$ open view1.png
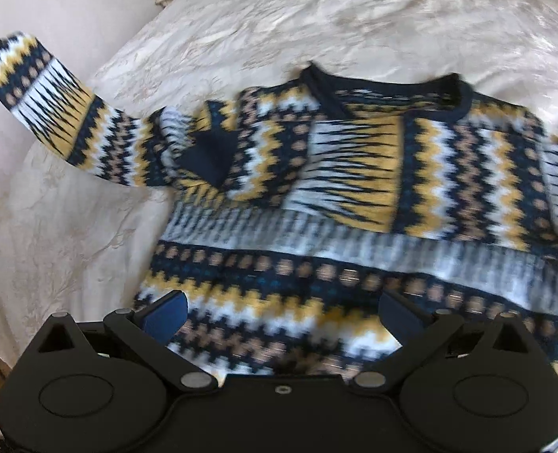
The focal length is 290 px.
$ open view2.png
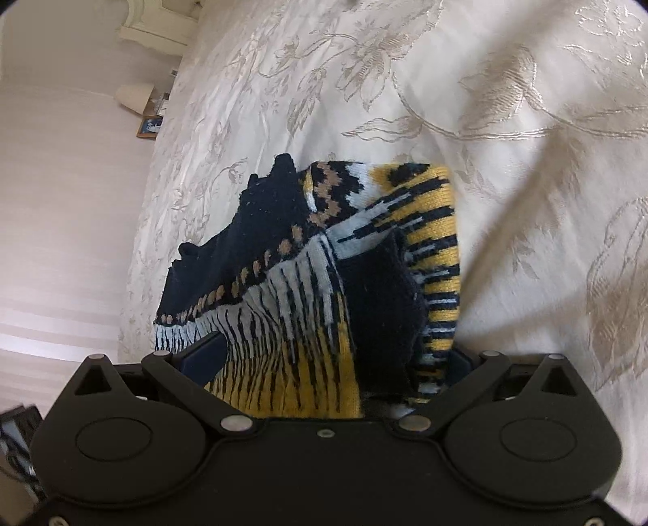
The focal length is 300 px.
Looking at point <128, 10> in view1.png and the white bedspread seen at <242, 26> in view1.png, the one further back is point <128, 10> in view1.png.
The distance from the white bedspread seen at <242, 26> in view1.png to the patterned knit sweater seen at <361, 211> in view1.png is 453 millimetres.
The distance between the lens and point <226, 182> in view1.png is 289 millimetres.
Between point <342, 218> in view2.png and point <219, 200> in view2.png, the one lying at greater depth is point <219, 200> in view2.png.
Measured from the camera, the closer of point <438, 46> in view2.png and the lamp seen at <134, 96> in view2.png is point <438, 46> in view2.png.
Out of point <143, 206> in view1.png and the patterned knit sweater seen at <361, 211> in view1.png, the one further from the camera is point <143, 206> in view1.png.
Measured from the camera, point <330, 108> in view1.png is 292 millimetres away.
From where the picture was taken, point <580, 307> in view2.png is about 70 millimetres away.
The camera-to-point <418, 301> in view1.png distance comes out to 182 millimetres.
